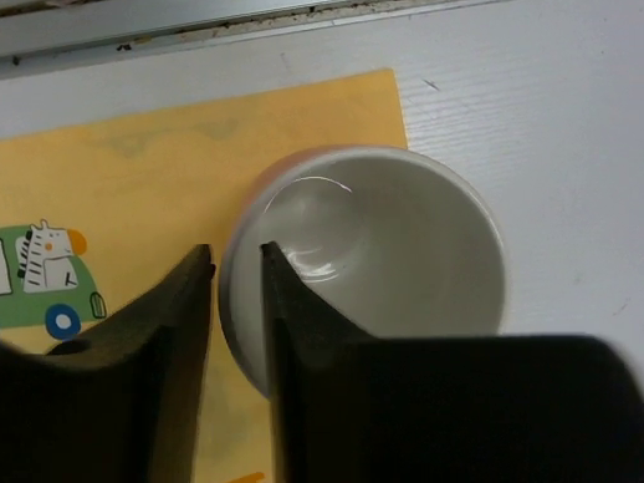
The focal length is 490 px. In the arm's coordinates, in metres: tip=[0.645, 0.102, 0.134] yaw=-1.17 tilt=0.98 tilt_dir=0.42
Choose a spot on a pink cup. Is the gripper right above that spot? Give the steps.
Pink cup: at (387, 247)
Going straight down, the gripper lands at: (251, 247)
Error right in the image ≈ 0.057 m
Error up in the image ≈ 0.000 m
Image right, in the arm's axes = (cos(yaw), sin(yaw)) = (cos(-1.17), sin(-1.17)) = (0.390, -0.921)
Image up, in the arm's axes = (-sin(yaw), cos(yaw)) = (0.921, 0.390)
Move = error right · image right + error up · image up = 0.057 · (0.390, -0.921) + 0.000 · (0.921, 0.390) = (0.022, -0.052) m
New position = tip + move = (0.645, 0.102) + (0.022, -0.052) = (0.667, 0.050) m
Distance to move = √(0.022² + (-0.052)²) = 0.056 m
Lined up (within 0.02 m)? 0.056 ≥ 0.02, so no
